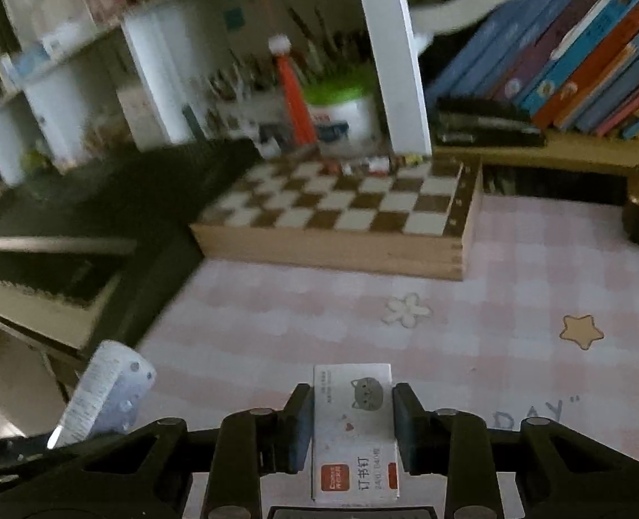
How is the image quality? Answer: The picture is somewhat soft and grainy, with dim, muted lighting.
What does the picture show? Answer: A gripper holding a small white box over a table with a pink checked cover, with a wooden chessboard and a row of books behind.
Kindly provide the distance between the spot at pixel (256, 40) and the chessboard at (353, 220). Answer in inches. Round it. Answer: 21 inches.
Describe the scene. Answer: A black gripper holds a small white box with a cat face and Chinese writing on it, above a pink checked tablecloth. Behind it sits a wooden chessboard box with a few small items on top. Shelves with books, a red bottle-like object and a green-topped white container are in the background.
